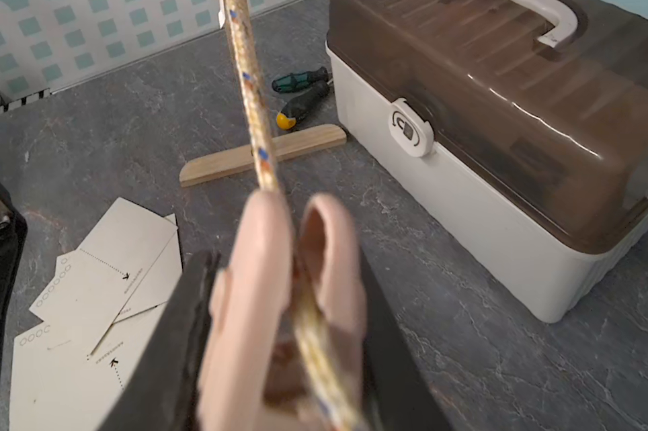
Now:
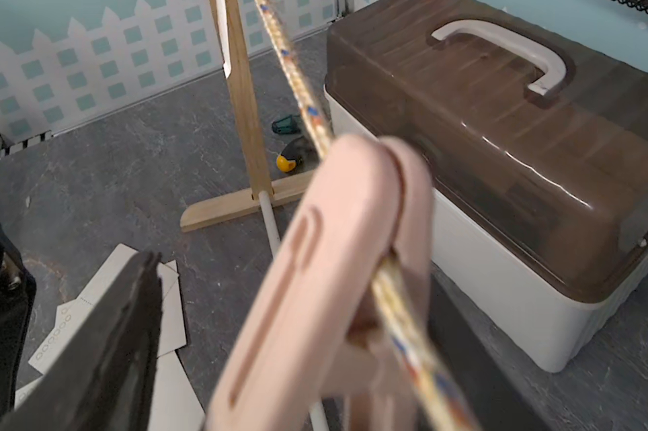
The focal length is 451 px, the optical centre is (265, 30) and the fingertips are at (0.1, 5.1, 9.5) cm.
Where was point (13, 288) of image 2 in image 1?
[1, 227]
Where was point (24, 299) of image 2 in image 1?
[13, 238]
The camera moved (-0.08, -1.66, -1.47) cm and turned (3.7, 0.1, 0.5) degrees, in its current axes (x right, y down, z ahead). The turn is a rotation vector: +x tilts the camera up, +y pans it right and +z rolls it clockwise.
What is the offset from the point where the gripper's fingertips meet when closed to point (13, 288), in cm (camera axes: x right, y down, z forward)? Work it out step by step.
Match in image 1: (1, 227)
Lens distortion: small, but non-square pixels can throw off triangulation
Depth by eye: about 21.4 cm
Right of the camera: about -12.0 cm
Down from the camera: about 11.5 cm
From the fingertips = (right, down, depth) - fingertips = (-12.0, 11.5, 21.4) - (0.1, 5.1, 9.5) = (-12.1, 6.4, 11.9) cm
Between the fingers? no
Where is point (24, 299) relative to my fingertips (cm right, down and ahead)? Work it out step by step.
Match in image 1: (13, 238)
Lens distortion: small, but non-square pixels can throw off triangulation
Depth by eye: about 21.7 cm
Right of the camera: about -11.6 cm
Down from the camera: about 12.1 cm
From the fingertips = (right, down, depth) - fingertips = (-11.6, 12.1, 21.7) - (0.1, 5.1, 9.5) = (-11.7, 7.0, 12.2) cm
Between the fingers? no
